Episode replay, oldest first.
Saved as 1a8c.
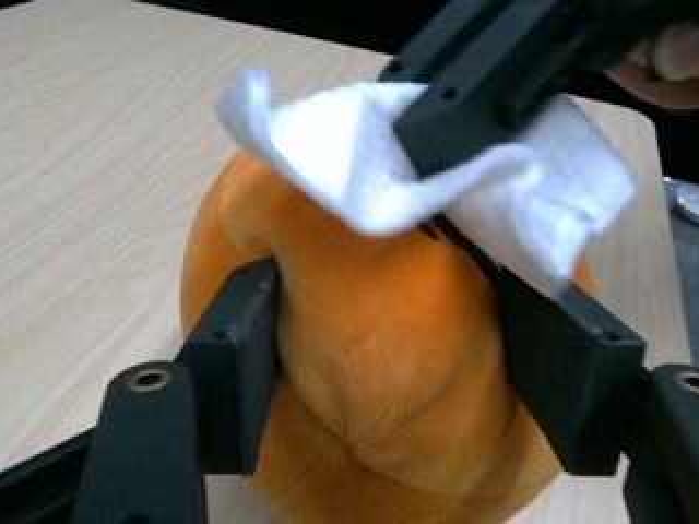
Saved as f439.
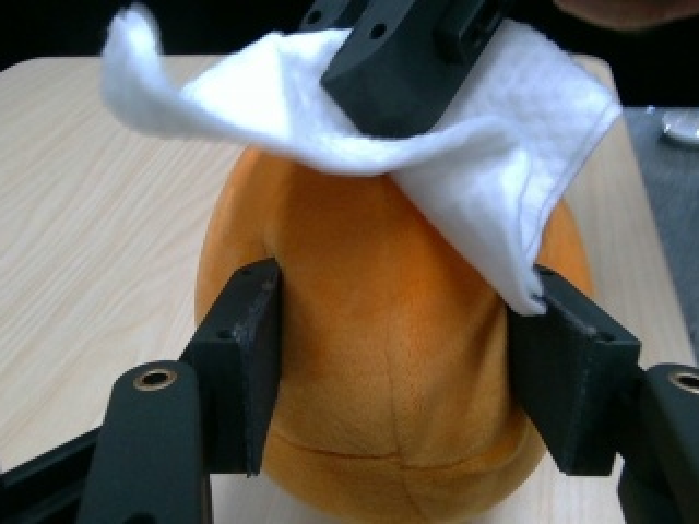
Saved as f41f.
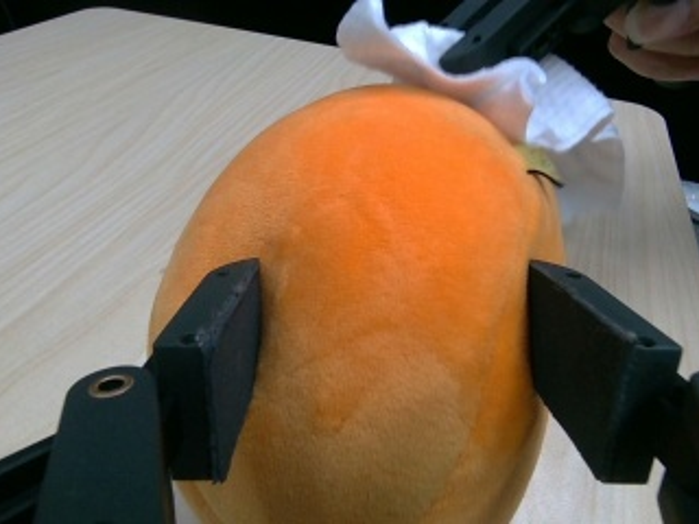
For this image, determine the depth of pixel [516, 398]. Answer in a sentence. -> Pixel [516, 398] has a depth from the camera of 3.3 in.
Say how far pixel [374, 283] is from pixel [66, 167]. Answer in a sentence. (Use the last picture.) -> Measured in 3D, the distance from pixel [374, 283] to pixel [66, 167] is 10.9 in.
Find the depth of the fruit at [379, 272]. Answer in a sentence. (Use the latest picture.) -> The distance between the lens and the fruit at [379, 272] is 3.3 in.
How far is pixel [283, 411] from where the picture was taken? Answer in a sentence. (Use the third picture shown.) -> The distance between the lens and pixel [283, 411] is 3.3 in.
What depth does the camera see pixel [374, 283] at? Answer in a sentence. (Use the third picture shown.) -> The distance between the camera and pixel [374, 283] comes out to 3.3 in.
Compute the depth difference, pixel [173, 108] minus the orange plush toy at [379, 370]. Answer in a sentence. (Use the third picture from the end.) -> The extra depth of pixel [173, 108] over the orange plush toy at [379, 370] is 10.1 in.
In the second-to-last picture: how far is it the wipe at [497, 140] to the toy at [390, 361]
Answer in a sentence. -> Going straight from the wipe at [497, 140] to the toy at [390, 361] covers 1.6 in.
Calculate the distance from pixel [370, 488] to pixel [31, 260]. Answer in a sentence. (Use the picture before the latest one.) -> Going straight from pixel [370, 488] to pixel [31, 260] covers 10.0 in.
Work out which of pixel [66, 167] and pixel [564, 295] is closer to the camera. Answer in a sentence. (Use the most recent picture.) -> For pixel [66, 167] versus pixel [564, 295], closer to the camera is pixel [564, 295].
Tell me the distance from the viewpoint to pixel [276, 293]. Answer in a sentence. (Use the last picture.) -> The picture puts pixel [276, 293] at a depth of 3.5 in.
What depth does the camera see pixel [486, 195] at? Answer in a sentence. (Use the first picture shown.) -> The distance between the camera and pixel [486, 195] comes out to 3.5 in.
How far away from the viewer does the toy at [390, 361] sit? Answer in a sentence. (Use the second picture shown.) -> The depth of the toy at [390, 361] is 3.3 in.
